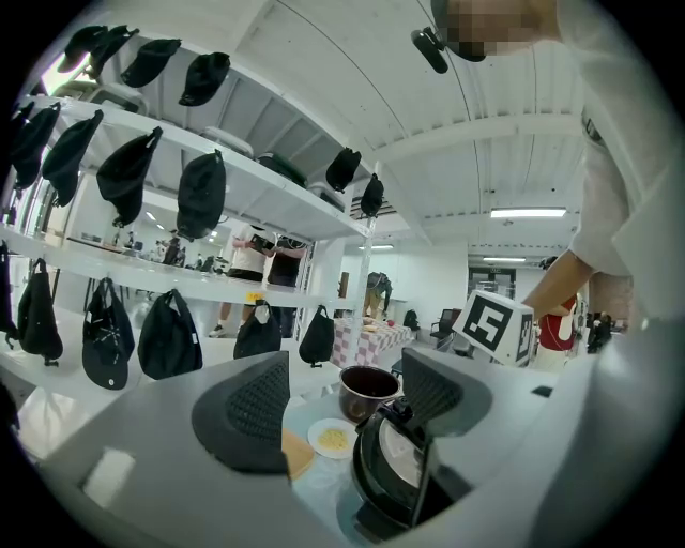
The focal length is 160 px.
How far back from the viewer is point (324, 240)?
1.297m

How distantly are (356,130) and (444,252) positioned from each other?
3758mm

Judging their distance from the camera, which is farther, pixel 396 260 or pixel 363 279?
pixel 396 260

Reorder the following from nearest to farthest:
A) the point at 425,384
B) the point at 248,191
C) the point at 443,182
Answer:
the point at 425,384 < the point at 248,191 < the point at 443,182

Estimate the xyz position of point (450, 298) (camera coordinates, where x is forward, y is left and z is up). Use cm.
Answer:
(374.2, -273.5, -68.0)

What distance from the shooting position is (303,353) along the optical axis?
2.104ft

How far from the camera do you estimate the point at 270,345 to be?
1.490 feet

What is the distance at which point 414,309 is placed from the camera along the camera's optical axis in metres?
4.182

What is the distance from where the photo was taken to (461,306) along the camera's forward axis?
353.2cm

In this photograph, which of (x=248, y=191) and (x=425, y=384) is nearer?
(x=425, y=384)

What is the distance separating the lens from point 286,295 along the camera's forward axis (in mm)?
569

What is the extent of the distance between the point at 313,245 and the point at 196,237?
1037 mm

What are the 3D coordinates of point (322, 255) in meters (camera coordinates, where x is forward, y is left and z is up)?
(1.297, 0.177, 0.136)

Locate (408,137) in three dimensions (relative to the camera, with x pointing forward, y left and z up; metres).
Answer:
(1.536, -0.764, 1.617)

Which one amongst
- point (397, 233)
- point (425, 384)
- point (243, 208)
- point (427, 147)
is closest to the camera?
point (425, 384)

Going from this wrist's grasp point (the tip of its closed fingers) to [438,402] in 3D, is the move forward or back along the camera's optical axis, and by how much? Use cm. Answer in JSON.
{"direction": "back", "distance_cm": 5.8}

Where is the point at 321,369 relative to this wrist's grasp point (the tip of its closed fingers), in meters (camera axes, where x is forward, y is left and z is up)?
(0.704, 0.135, -0.491)

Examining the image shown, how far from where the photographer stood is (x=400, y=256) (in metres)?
4.729

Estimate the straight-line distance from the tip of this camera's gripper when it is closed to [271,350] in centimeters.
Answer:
45.8

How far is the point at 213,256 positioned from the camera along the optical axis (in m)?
4.167

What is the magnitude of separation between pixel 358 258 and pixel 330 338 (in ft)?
14.620

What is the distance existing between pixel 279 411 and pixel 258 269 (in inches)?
83.07

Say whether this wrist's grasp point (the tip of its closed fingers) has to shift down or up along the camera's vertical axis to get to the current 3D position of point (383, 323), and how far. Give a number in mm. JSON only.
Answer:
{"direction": "down", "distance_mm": 538}

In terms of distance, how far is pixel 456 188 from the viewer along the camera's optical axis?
2180 mm

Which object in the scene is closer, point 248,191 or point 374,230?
point 248,191

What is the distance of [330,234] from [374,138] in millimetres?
1615

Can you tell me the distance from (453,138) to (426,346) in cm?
406.0
